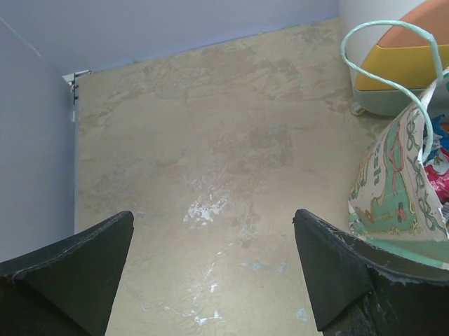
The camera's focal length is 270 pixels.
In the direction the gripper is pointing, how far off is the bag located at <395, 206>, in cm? 6.6 cm
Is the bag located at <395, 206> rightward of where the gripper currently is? yes
